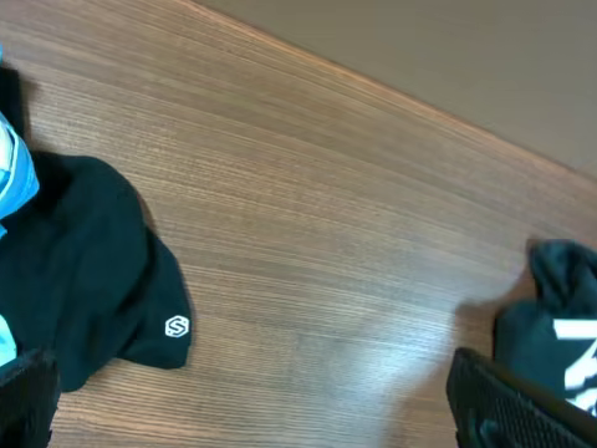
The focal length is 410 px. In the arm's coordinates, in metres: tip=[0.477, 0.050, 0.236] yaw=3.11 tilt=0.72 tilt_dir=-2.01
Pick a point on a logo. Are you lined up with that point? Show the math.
Logo: pixel (177, 324)
Spot straight below the gripper: (154, 322)
Gap right in the image ~ 0.017 m
Gap up in the image ~ -0.001 m
Image right, in the arm's axes = (cos(yaw), sin(yaw)) = (cos(3.11), sin(3.11)) = (-1.000, 0.032)
Image up, in the arm's axes = (-sin(yaw), cos(yaw)) = (-0.032, -1.000)
Move = gap right * image right + gap up * image up = 0.017 * (-1.000, 0.032) + (-0.001) * (-0.032, -1.000) = (-0.017, 0.002) m
Target = tip + move = (0.477, 0.050) + (-0.017, 0.002) = (0.460, 0.052) m
Distance to move = sqrt((-0.017)**2 + 0.002**2) = 0.017 m
Lined up (within 0.02 m)? 0.017 < 0.02, so yes
